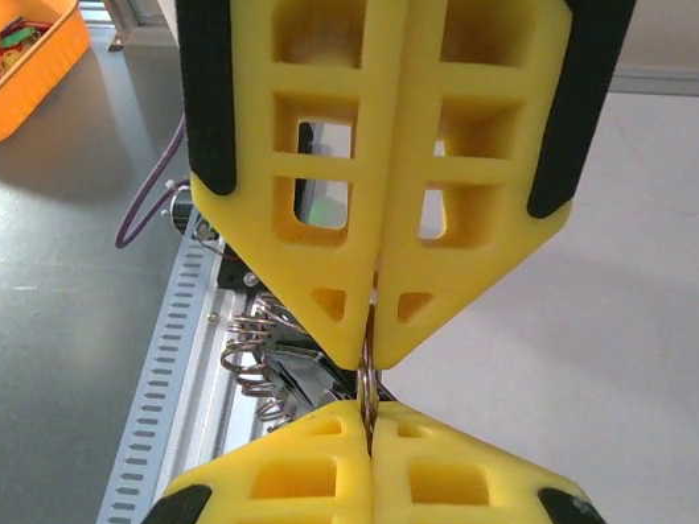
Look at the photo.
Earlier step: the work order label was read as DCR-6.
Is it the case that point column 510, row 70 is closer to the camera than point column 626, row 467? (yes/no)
Yes
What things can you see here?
I can see yellow and black gripper fingers, an orange bin, a purple cable, some metal coils and a metal rail with slots.
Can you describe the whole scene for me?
Yellow gripper fingers with black edges meet in the middle of the view, pinching a thin, shiny metal item. Behind them is a slotted metal rail with wire coils and a purple cable, between a grey surface and a pale one. An orange bin holding some colourful items sits in the top left corner.
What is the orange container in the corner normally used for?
Holding or storing small items
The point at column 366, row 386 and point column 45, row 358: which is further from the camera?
Of the point at column 366, row 386 and point column 45, row 358, the one with the larger depth is point column 45, row 358.
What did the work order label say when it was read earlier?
The work order label read DCR-6.
